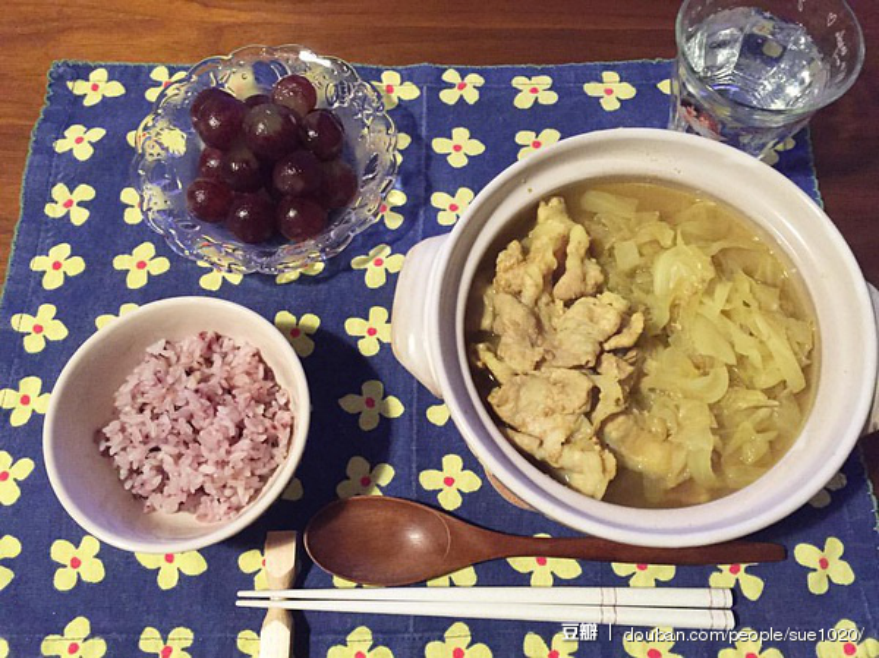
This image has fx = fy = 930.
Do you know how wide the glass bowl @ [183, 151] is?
around 5.3 inches
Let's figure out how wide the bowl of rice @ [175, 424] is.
around 4.8 inches
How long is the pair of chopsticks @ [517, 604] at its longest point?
around 8.3 inches
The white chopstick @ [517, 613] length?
around 8.4 inches
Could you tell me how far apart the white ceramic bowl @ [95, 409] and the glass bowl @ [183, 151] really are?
around 5.6 inches
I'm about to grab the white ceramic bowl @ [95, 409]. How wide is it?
around 4.6 inches
